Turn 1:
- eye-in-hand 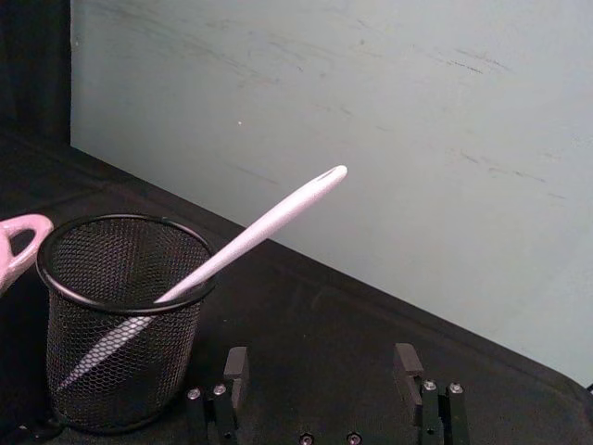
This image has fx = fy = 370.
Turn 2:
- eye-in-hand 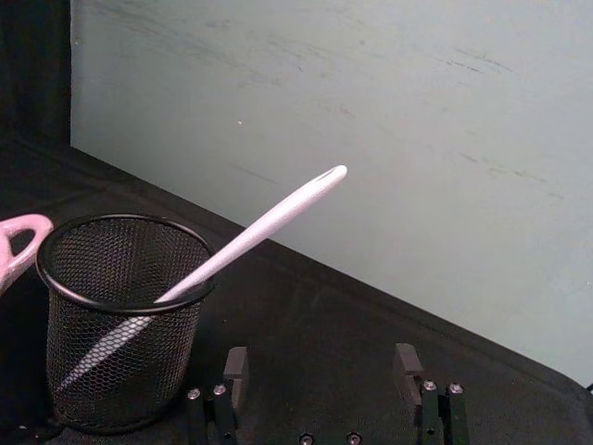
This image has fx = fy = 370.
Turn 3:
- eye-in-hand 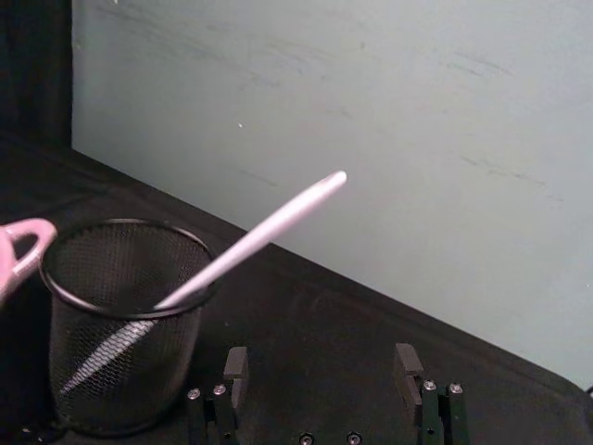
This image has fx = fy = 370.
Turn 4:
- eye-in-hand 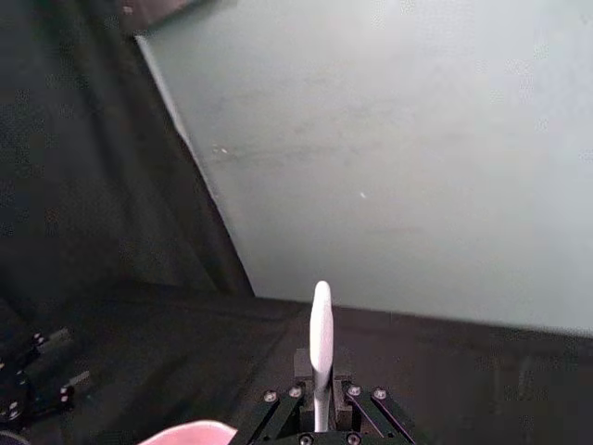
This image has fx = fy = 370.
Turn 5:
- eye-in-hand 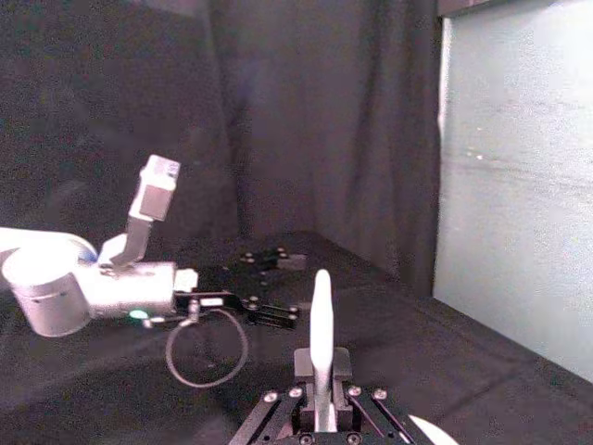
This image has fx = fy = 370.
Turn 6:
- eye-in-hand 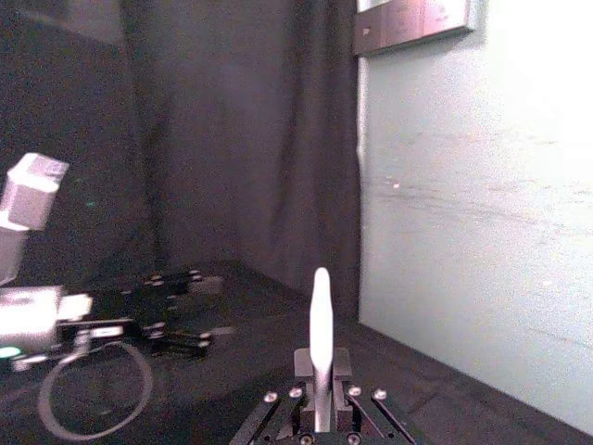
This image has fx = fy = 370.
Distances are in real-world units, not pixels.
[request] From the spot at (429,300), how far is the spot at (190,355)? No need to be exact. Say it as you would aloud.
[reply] sixty-two centimetres
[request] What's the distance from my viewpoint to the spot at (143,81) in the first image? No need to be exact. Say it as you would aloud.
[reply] seventy-seven centimetres
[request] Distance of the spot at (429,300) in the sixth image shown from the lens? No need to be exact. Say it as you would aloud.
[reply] eighty-one centimetres
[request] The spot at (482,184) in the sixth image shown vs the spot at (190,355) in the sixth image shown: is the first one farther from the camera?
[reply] yes
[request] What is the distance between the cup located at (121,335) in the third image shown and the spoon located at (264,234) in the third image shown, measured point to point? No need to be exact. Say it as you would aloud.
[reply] eight centimetres
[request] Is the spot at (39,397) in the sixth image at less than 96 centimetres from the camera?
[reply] yes
